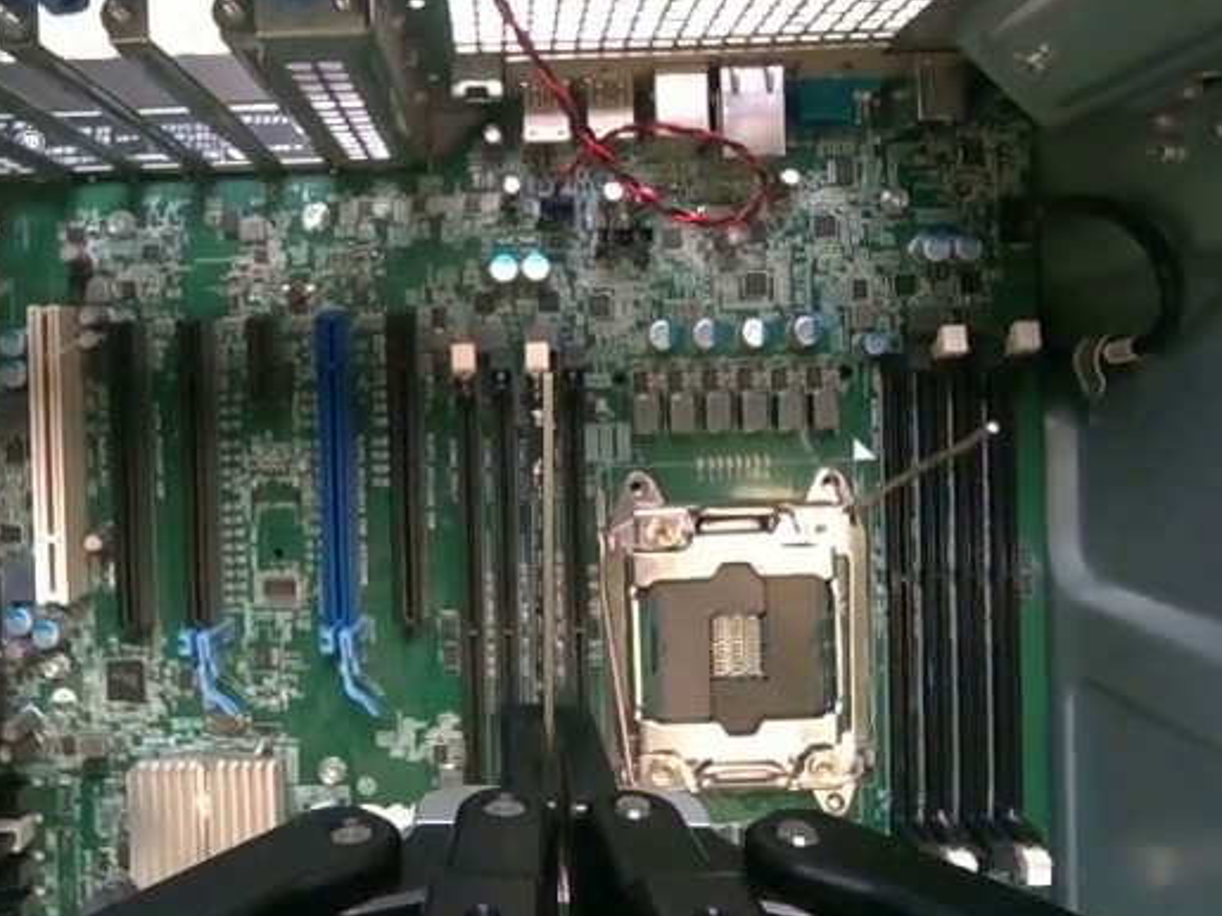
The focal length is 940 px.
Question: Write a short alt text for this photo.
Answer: A black robotic gripper reaches over a green computer motherboard inside an open case.

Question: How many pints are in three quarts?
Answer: Six pints

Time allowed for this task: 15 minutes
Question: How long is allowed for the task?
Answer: 15 minutes

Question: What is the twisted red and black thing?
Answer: A pair of wires

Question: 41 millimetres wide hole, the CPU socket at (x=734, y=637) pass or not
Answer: No

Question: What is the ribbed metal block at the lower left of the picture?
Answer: A heatsink

